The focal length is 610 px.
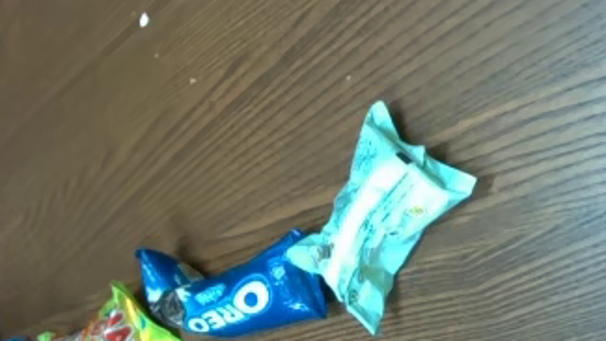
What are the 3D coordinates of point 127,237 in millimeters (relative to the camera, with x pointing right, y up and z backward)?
(-159, -61, -563)

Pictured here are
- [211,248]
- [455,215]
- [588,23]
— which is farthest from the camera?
[211,248]

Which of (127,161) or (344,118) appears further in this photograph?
(127,161)

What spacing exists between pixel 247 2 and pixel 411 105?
16.4 centimetres

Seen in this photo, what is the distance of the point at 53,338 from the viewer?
59.1 cm

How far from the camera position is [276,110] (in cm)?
44.3

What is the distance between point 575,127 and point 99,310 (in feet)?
1.543

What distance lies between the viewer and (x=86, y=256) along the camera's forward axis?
60.7cm

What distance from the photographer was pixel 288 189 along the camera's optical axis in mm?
439

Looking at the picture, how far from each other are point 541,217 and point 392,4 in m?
0.159

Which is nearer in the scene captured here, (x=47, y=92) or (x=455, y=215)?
(x=455, y=215)

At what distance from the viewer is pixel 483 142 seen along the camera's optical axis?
0.343 meters

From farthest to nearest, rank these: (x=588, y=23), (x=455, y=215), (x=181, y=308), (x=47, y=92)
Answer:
(x=47, y=92)
(x=181, y=308)
(x=455, y=215)
(x=588, y=23)

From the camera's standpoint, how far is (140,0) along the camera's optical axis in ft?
1.772

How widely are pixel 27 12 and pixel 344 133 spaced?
446mm

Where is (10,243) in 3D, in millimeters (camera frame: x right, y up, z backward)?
(-332, -82, -707)

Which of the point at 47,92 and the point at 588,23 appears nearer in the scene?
the point at 588,23

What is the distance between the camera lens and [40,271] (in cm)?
66.6

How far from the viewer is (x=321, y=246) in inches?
15.06

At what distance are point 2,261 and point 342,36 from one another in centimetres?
52.5

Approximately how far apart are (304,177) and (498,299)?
156 mm

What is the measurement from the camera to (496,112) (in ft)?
1.106

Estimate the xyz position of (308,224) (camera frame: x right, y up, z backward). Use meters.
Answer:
(0.005, -0.038, -0.427)
